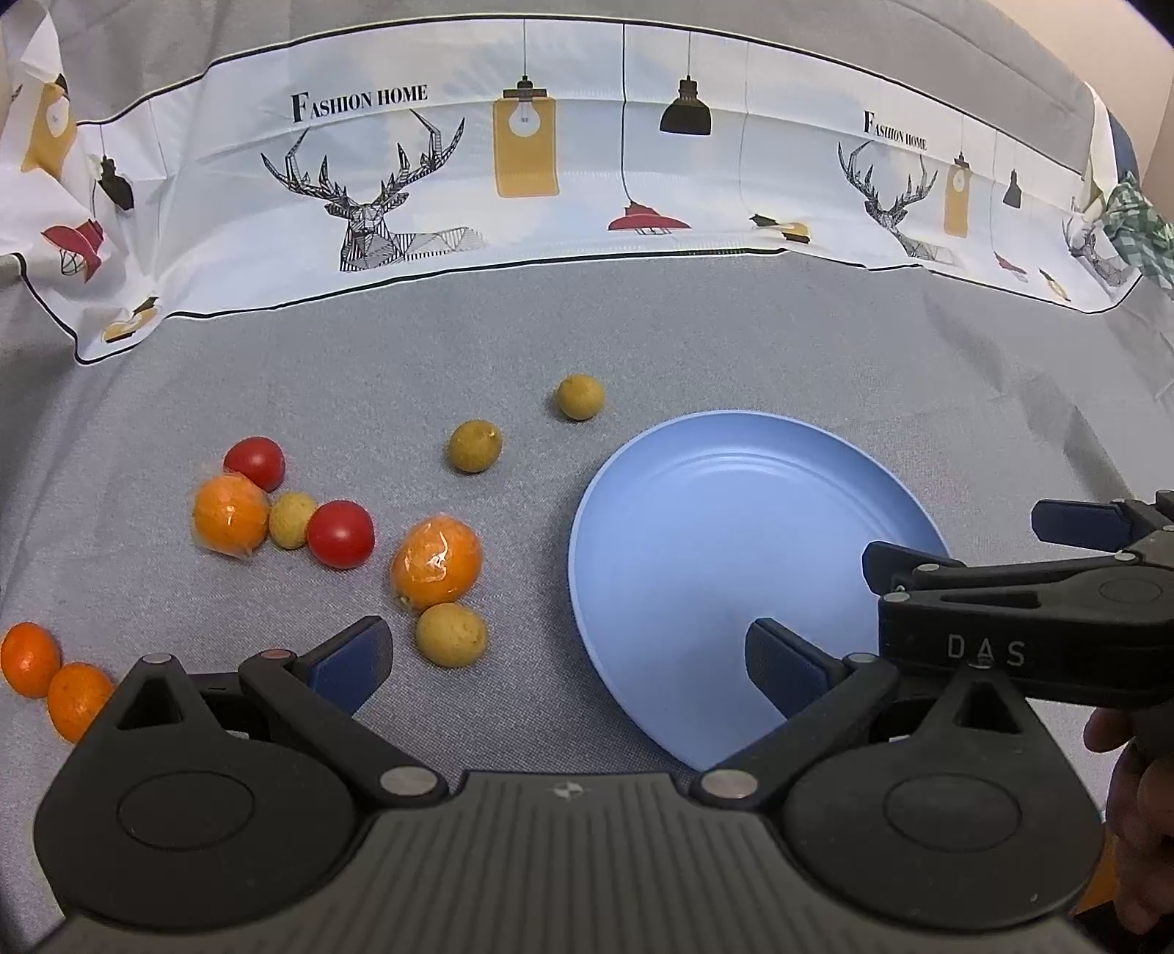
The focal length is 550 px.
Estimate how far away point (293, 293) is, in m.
0.37
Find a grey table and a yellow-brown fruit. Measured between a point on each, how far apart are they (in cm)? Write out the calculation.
Grey table: pixel (734, 352), depth ≈ 36.2 cm
Yellow-brown fruit: pixel (450, 635), depth ≈ 20.4 cm
Offset across the image ≈ 22.2 cm
Depth offset = 36.2 - 20.4 = 15.8 cm
Distance = sqrt(offset across the image^2 + depth offset^2) = sqrt(22.2^2 + 15.8^2) = 27.2 cm
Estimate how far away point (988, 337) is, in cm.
39.8
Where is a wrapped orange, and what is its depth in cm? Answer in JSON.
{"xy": [436, 563], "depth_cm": 21.6}
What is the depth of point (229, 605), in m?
0.22
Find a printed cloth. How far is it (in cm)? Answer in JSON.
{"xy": [587, 161], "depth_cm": 47.9}
